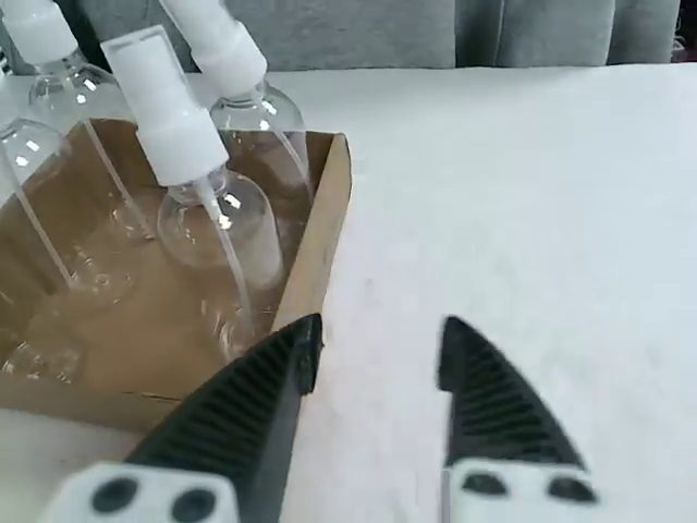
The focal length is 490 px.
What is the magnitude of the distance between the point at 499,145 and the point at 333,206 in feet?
0.469

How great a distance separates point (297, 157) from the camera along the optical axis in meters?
0.213

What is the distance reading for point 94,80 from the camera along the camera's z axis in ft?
0.727

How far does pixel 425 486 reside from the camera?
19.4cm

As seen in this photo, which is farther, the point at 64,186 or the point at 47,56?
the point at 64,186

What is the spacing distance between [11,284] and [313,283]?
5.76 inches

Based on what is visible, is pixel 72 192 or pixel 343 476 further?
pixel 72 192

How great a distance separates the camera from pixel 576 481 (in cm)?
7.5

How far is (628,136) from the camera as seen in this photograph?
32.6 cm

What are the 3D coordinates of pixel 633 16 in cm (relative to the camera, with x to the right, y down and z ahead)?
(18.5, -16.6, 33.3)

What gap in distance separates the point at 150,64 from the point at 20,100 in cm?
36.1

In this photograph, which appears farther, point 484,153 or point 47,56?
point 484,153

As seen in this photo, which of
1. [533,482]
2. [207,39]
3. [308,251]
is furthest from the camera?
[308,251]

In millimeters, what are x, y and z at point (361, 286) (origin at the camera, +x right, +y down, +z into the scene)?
(1, 13, 261)

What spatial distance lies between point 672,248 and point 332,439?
202mm

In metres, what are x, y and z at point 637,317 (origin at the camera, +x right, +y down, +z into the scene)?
(0.133, 0.027, 0.236)

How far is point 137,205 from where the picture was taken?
286 millimetres

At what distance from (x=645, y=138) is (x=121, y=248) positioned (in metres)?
0.334

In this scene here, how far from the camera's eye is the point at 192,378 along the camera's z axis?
226mm

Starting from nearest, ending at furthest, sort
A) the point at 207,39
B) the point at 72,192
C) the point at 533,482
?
the point at 533,482 < the point at 207,39 < the point at 72,192

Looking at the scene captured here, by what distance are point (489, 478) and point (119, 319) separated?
222 millimetres

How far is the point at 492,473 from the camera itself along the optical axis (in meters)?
0.076

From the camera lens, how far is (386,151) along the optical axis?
328 mm
